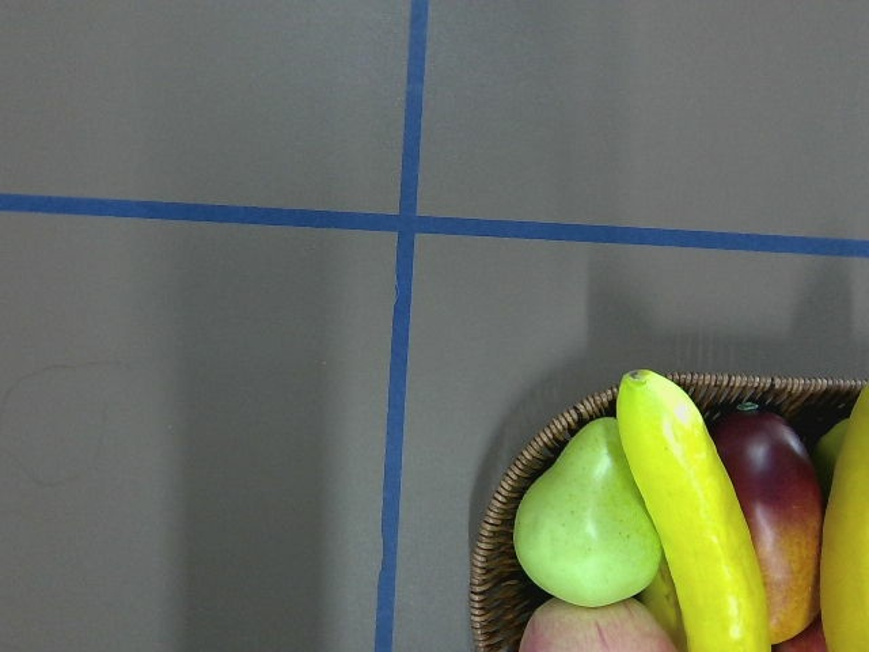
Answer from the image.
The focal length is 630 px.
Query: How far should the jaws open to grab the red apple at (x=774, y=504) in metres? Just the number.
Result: 0.038
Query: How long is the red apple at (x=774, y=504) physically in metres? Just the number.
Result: 0.111
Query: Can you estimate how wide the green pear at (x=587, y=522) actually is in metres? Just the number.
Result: 0.068
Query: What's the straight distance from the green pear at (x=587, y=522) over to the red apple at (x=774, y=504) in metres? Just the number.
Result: 0.095
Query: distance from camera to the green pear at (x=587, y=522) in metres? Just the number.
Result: 0.299
